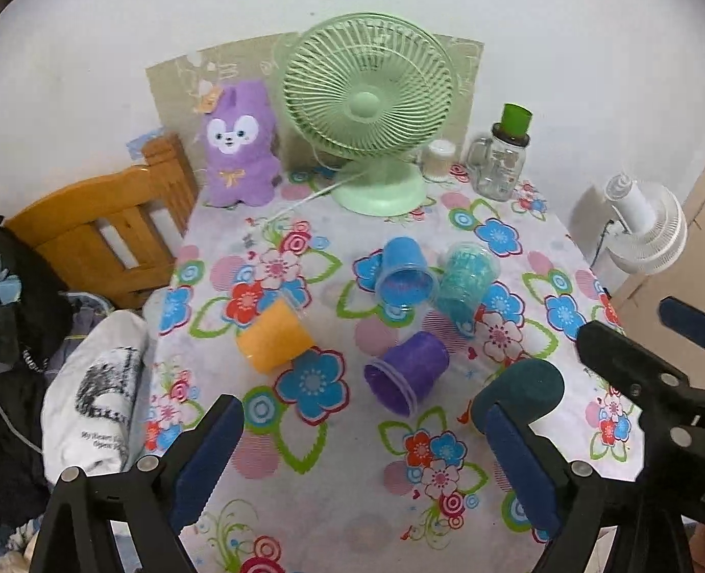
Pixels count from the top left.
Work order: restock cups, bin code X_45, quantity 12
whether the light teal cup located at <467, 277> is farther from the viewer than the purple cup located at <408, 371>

Yes.

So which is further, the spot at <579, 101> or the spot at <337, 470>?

The spot at <579, 101>.

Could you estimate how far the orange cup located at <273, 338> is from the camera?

About 31.8 centimetres.

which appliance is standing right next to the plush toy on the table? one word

Fan

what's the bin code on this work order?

Bin code X_45

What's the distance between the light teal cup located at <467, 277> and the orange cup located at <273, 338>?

About 23.4 centimetres.

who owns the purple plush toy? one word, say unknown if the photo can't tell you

Unknown

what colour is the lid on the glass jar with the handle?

The jar's lid is green.

